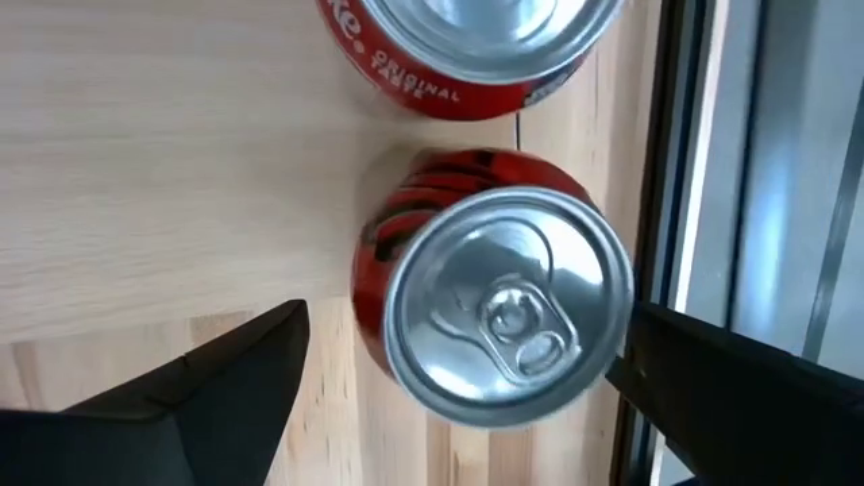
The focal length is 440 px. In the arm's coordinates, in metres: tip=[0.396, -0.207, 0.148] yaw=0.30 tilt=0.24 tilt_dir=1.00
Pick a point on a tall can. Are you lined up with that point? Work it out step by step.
Tall can: at (493, 276)
Where the gripper would land: (483, 318)
Offset right in the picture ≈ -0.003 m
Offset up in the picture ≈ 0.015 m
Picture right, in the arm's axes = (cos(yaw), sin(yaw)) = (cos(0.30), sin(0.30)) = (0.955, 0.296)
Picture up, in the arm's axes = (-sin(yaw), cos(yaw)) = (-0.296, 0.955)
Move = offset right · picture right + offset up · picture up = -0.003 · (0.955, 0.296) + 0.015 · (-0.296, 0.955) = (-0.007, 0.013) m
Goal = tip + move = (0.396, -0.207) + (-0.007, 0.013) = (0.389, -0.194) m
Length of the move = √((-0.007)² + 0.013²) = 0.015 m
Lined up (within 0.02 m)? 0.015 < 0.02, so yes
